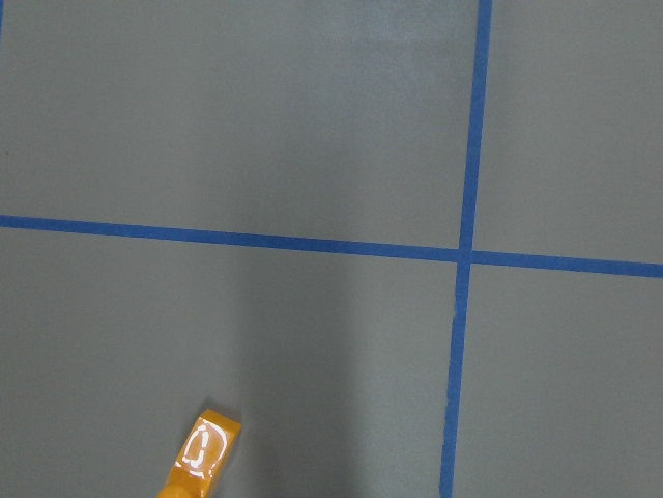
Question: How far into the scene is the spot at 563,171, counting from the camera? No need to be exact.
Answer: 35 cm.

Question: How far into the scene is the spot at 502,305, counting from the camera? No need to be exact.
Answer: 36 cm.

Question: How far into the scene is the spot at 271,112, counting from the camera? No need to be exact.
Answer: 38 cm.

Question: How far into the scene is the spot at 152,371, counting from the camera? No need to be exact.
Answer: 39 cm.

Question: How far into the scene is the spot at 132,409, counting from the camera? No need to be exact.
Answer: 39 cm.

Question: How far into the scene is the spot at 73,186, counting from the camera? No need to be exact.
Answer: 39 cm.

